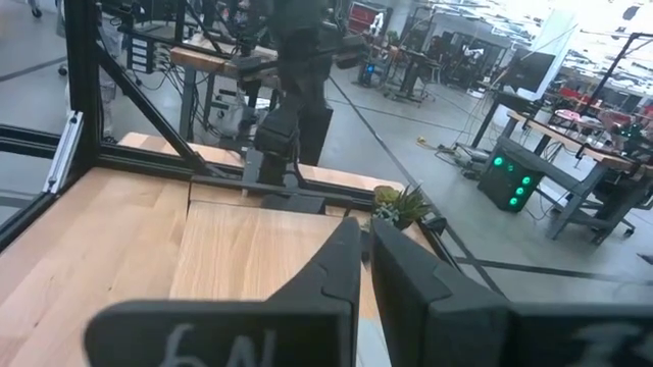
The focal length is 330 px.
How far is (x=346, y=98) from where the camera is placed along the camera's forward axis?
506.6cm

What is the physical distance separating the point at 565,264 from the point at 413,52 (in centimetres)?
369.6

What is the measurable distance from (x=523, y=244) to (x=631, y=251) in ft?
5.006

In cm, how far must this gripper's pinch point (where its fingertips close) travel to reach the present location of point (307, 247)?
27.7

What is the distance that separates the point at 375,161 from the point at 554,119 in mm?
1894

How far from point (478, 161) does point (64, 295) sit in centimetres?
419.5

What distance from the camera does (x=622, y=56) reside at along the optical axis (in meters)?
3.694

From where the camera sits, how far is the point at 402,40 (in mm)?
5133

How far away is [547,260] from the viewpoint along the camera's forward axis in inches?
106.93

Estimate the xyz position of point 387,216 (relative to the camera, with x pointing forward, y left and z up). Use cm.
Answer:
(70.2, -13.1, -7.5)

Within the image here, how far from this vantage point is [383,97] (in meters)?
5.481

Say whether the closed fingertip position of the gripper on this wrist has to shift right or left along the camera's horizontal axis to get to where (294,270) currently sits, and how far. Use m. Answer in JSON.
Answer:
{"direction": "left", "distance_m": 0.043}

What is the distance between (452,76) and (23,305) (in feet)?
18.172

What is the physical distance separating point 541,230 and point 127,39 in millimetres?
3808

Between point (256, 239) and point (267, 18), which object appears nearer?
point (256, 239)

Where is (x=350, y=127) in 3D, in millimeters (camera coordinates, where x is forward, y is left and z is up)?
(4187, -315, 671)

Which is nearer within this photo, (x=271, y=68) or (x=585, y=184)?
(x=271, y=68)

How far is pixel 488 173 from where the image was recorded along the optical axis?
3.651 meters

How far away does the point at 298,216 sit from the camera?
0.427 m

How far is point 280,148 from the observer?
671 millimetres

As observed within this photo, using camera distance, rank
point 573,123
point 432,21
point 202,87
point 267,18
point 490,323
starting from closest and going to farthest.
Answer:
point 490,323 → point 267,18 → point 202,87 → point 573,123 → point 432,21

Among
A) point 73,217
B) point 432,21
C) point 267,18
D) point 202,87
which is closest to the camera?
point 267,18

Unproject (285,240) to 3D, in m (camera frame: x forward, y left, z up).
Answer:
(0.379, 0.046, -0.067)

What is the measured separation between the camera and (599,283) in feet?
8.587

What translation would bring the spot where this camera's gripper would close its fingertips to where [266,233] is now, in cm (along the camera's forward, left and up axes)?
(27.2, 7.8, -4.2)

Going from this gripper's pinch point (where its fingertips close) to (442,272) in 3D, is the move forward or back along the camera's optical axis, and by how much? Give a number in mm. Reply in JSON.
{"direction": "back", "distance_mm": 40}

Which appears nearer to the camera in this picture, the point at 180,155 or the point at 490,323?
the point at 490,323
